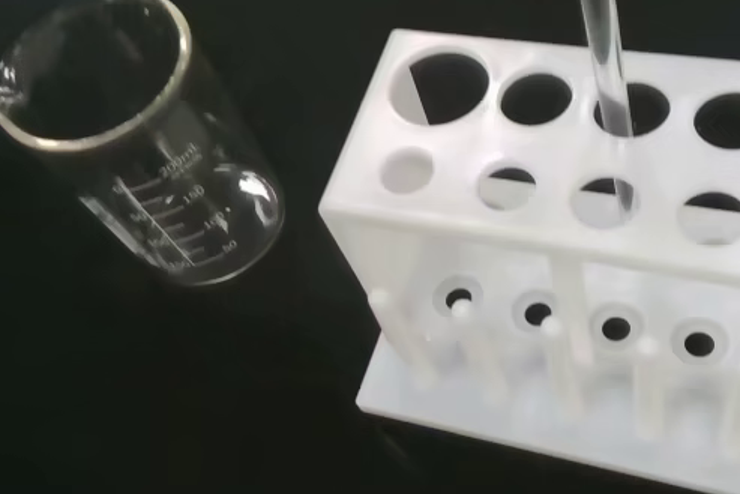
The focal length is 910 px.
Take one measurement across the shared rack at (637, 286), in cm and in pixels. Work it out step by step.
Physical size ≈ 13.1 cm
Opposite edges: (606, 468), (699, 59)
Apparent size = √((699 - 606)² + (468 - 59)²) = 419 px
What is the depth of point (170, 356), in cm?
35.3
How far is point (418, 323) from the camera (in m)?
0.333
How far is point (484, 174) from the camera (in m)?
0.262
